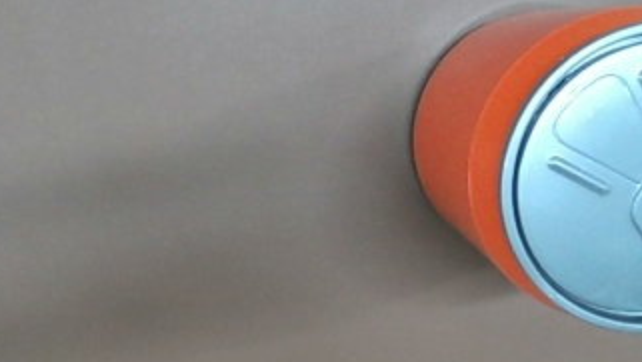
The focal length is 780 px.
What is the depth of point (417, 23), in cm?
58.0
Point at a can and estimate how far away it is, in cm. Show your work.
Pixel: (629, 155)
Edge pixels: (619, 9), (619, 329)
Apparent size = 329 − 9 = 320 px
True size ≈ 17.0 cm
Depth = focal length × true size ÷ apparent size = 780 × 17.0 ÷ 320 = 41.4 cm
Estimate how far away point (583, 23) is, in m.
0.410
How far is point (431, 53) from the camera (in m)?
0.585
